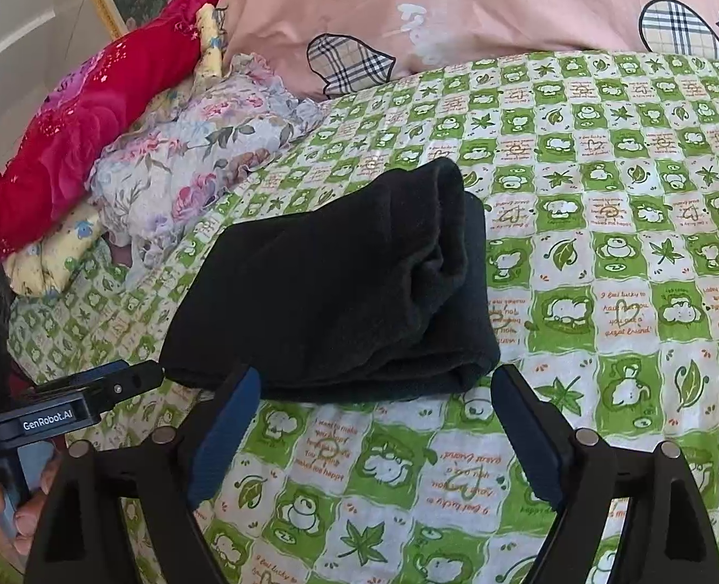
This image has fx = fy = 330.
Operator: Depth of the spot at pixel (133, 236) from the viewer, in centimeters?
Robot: 44.4 cm.
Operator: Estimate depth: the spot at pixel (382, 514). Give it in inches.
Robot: 5.6 in.
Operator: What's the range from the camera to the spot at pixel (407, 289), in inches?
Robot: 5.5 in.
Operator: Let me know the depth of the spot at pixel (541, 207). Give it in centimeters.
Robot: 22.7 cm.
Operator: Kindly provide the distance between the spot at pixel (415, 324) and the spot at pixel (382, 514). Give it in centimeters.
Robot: 10.1 cm.
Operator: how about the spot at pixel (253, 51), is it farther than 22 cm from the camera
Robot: Yes.
